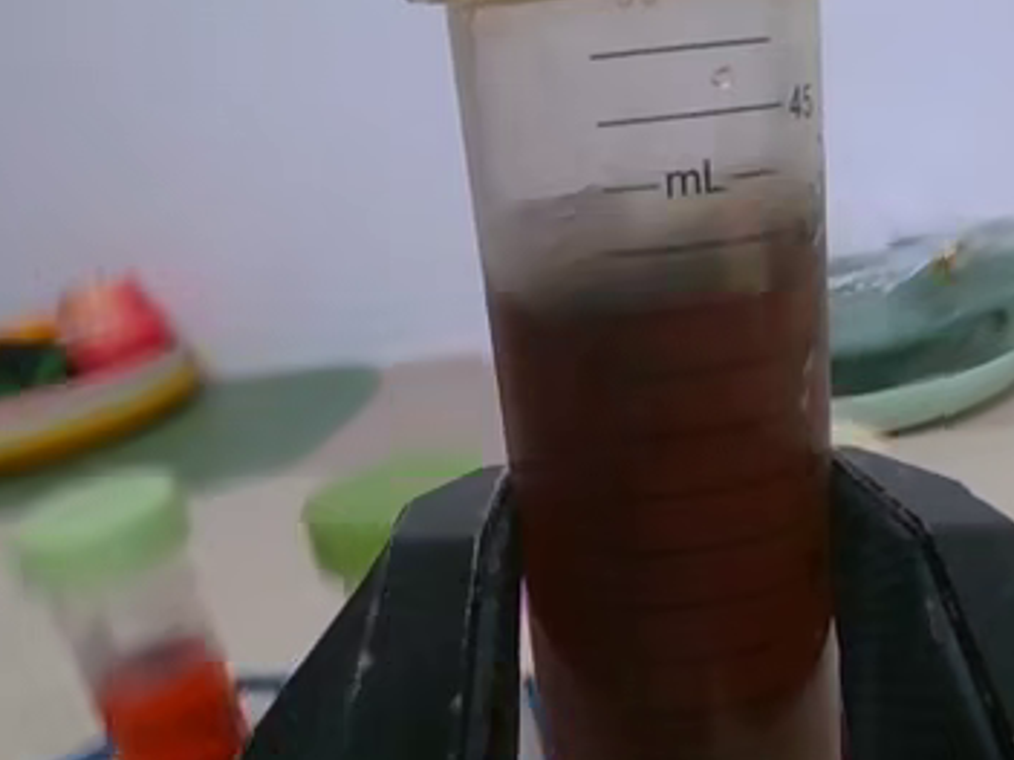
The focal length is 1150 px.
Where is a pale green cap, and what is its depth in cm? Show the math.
Pixel: (108, 530)
Endpoints: (15, 561), (185, 504)
Apparent size = sqrt((185 - 15)^2 + (561 - 504)^2) = 179 px
Physical size: about 3.5 cm
Distance from the camera = focal length * physical size / apparent size = 1150 * 3.5 / 179 = 22.5 cm
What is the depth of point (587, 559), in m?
0.090
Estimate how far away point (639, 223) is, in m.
0.081
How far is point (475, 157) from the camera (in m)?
0.089
